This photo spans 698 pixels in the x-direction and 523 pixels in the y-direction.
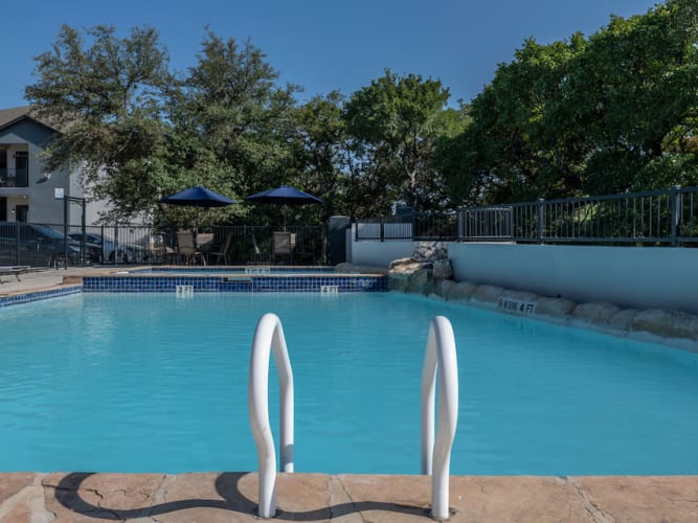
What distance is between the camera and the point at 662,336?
668cm

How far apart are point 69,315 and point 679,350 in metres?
9.37

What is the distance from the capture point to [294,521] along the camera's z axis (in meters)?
1.87

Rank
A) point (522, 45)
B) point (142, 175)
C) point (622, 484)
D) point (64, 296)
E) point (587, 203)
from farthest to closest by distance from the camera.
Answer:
point (142, 175)
point (522, 45)
point (64, 296)
point (587, 203)
point (622, 484)

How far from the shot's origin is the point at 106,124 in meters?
20.1

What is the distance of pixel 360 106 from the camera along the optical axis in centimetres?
2128

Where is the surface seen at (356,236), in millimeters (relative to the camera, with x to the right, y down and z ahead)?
(254, -845, 18764)

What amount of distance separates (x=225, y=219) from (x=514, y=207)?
1224 centimetres

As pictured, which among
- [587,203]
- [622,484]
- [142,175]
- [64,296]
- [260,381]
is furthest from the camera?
[142,175]

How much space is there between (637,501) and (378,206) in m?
21.6

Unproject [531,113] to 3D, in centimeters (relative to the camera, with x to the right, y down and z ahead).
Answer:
(512, -416, 1536)

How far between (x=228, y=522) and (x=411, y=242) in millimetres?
14176

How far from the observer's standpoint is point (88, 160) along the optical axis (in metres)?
21.2

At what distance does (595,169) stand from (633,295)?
26.6 feet

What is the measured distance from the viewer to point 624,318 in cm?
727

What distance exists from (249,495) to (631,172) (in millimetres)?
14606

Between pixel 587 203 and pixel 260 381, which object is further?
pixel 587 203

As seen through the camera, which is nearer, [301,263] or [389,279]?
[389,279]

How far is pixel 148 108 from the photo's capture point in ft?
68.2

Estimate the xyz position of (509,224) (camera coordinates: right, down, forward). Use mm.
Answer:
(3307, -768, 11290)

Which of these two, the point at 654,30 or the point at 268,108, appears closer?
the point at 654,30

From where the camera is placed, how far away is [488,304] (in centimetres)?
1030

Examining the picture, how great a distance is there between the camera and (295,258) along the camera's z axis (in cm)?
2147
